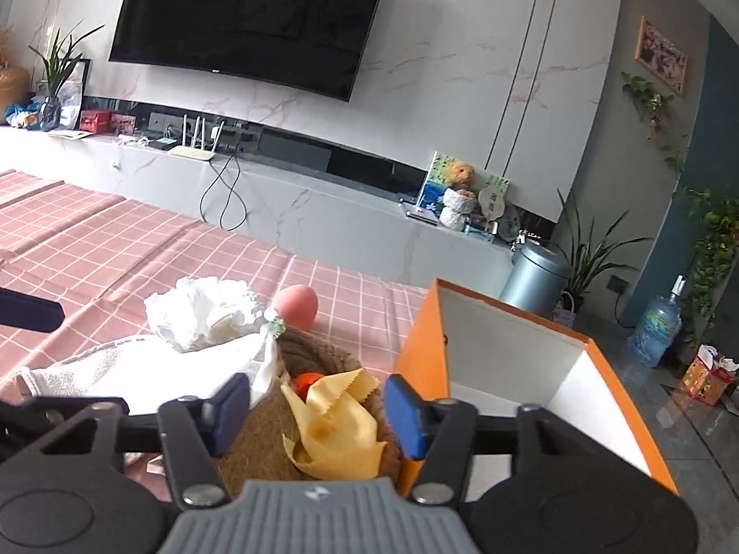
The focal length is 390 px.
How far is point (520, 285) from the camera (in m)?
1.436
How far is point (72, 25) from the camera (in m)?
1.498
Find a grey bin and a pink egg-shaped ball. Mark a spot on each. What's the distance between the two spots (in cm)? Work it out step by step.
Grey bin: at (535, 277), depth ≈ 137.9 cm
Pink egg-shaped ball: at (297, 303), depth ≈ 43.3 cm
Gap across the image ≈ 86.9 cm
Depth gap = 137.9 - 43.3 = 94.6 cm
Distance = √(gap across the image² + depth gap²) = √(86.9² + 94.6²) = 128.5 cm
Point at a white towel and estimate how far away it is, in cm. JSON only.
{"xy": [81, 366], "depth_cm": 29.1}
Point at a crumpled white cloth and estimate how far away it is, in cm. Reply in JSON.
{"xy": [201, 314], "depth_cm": 32.0}
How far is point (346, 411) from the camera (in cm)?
26.9
